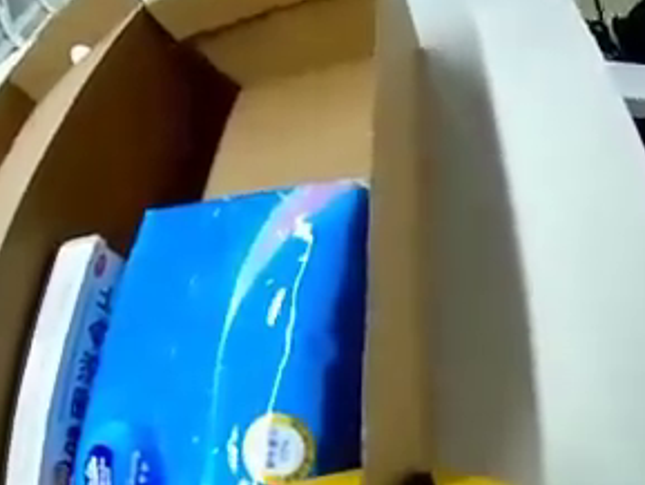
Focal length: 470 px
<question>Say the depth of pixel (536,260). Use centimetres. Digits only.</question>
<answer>17.6</answer>
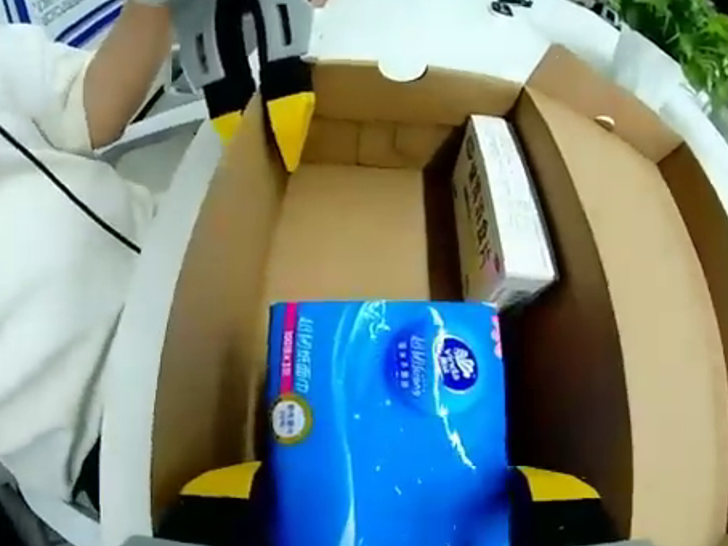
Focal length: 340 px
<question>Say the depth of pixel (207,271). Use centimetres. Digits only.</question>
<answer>12.3</answer>
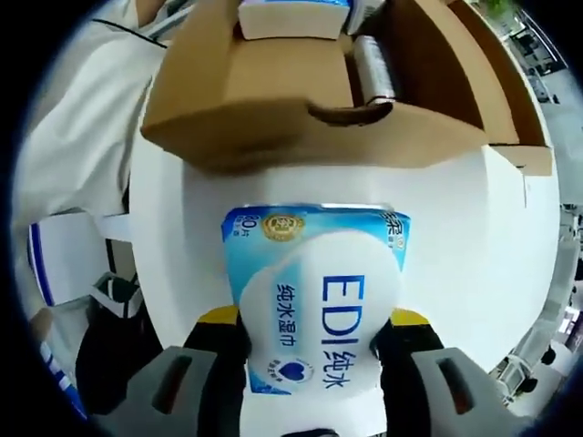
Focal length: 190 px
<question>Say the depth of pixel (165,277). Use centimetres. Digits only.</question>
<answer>14.1</answer>
